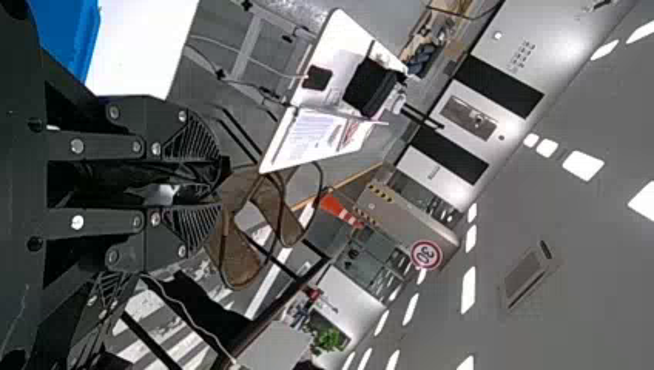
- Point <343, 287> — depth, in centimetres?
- 977.7 cm, roughly.
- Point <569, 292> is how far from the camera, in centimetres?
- The depth is 283.1 cm.
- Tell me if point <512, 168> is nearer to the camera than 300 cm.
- nope
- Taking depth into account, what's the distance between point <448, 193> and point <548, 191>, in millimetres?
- They're about 4186 mm apart.
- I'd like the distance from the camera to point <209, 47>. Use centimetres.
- 157.7 cm.
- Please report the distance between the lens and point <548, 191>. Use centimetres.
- Its depth is about 468.2 cm.
